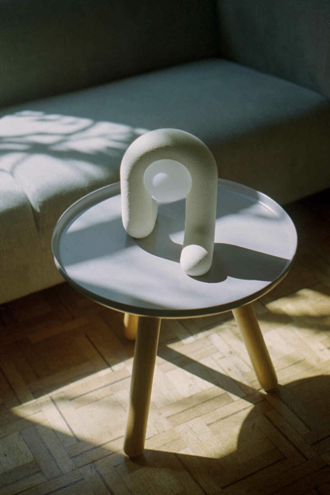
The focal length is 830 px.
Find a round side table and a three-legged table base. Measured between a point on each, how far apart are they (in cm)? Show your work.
Round side table: pixel (165, 278), depth ≈ 160.9 cm
Three-legged table base: pixel (149, 366), depth ≈ 165.7 cm
Difference across the image ≈ 17.9 cm
Depth difference = 165.7 - 160.9 = 4.8 cm
Distance = sqrt(difference across the image^2 + depth difference^2) = sqrt(17.9^2 + 4.8^2) = 18.5 cm
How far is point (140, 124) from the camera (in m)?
2.212
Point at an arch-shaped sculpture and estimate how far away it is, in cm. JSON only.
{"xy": [194, 198], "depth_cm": 159.6}
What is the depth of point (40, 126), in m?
2.227
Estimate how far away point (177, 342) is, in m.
2.046
